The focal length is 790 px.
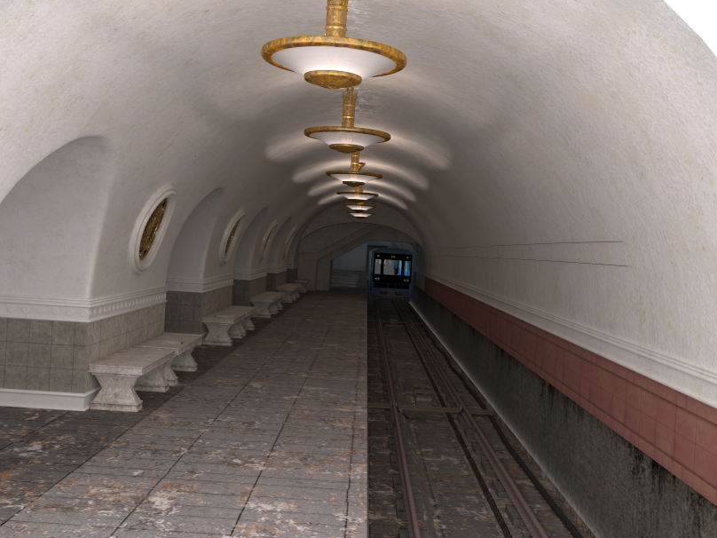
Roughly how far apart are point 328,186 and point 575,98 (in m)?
17.9

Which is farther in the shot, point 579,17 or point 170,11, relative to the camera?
point 170,11

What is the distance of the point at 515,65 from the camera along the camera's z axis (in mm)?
6778

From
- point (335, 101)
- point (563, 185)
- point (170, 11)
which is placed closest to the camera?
point (170, 11)

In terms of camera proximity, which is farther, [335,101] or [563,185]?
[335,101]

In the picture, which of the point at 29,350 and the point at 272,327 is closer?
the point at 29,350

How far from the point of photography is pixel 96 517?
5.47 metres

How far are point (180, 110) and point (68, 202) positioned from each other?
155 centimetres

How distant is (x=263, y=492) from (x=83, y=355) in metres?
3.44

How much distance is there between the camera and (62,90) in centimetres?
590

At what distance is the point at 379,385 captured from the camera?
57.1ft

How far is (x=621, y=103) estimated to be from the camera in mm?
5738

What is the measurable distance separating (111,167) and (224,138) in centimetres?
291

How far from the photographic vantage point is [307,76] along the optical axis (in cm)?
533

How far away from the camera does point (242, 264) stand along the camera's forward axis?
20.7 metres

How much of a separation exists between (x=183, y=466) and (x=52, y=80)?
3.35 m

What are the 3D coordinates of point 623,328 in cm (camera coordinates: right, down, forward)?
(259, 59, 773)

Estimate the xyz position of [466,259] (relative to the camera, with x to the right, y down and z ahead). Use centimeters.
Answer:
(268, -23, 1958)

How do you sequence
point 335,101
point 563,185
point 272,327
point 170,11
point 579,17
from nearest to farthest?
point 579,17 < point 170,11 < point 563,185 < point 335,101 < point 272,327

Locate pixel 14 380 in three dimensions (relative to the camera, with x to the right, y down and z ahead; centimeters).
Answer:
(-379, 123, 869)

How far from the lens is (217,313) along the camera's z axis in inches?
617

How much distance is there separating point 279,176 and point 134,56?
1043 centimetres

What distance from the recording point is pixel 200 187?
38.9 ft
